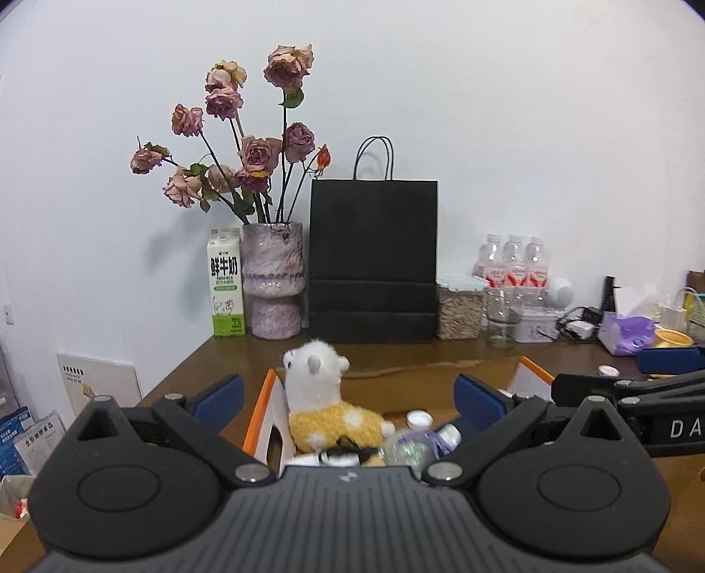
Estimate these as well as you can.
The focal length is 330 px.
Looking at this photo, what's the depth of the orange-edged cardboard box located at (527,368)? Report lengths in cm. 38.0cm
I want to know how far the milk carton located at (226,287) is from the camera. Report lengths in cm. 67.3cm
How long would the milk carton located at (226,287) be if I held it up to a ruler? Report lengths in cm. 23.4cm
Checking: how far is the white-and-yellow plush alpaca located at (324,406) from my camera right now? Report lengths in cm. 31.2cm
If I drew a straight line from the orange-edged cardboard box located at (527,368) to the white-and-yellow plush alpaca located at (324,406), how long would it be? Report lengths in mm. 267mm
